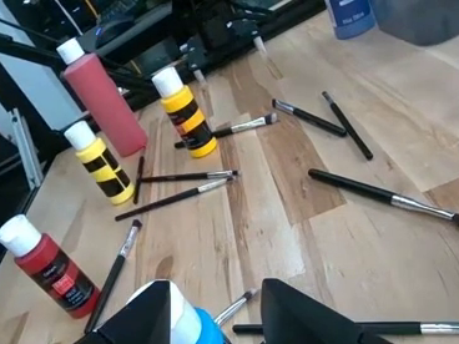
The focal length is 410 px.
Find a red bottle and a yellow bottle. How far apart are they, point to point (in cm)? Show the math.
Red bottle: pixel (94, 86), depth ≈ 52.1 cm
Yellow bottle: pixel (182, 110), depth ≈ 43.3 cm
Gap across the image ≈ 12.8 cm
Depth gap = 52.1 − 43.3 = 8.8 cm
Total distance = √(gap across the image² + depth gap²) = √(12.8² + 8.8²) = 15.5 cm
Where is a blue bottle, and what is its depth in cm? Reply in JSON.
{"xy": [354, 25], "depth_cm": 49.8}
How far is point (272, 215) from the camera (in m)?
0.33
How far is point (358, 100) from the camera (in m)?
0.39
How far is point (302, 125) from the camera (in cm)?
40.8
